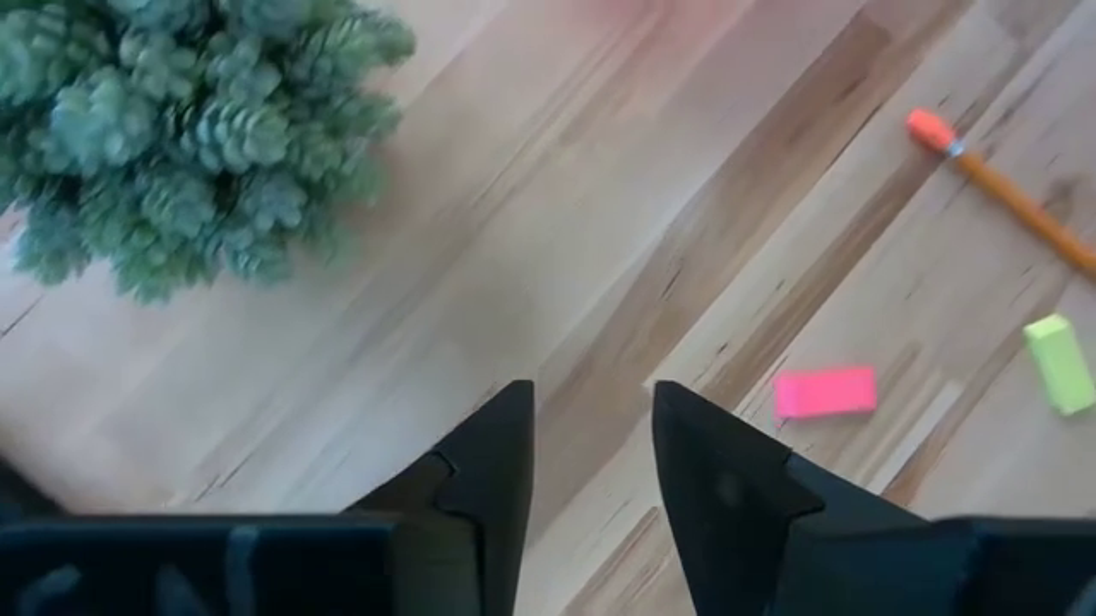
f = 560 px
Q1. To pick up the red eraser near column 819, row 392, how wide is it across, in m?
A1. Around 0.023 m

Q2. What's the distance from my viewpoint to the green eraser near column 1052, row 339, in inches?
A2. Around 11.5 in

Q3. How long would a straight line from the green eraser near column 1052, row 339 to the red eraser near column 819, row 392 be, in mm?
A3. Around 132 mm

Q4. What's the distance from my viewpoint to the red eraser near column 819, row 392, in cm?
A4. Around 28.4 cm

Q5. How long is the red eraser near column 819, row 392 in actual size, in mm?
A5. Around 53 mm

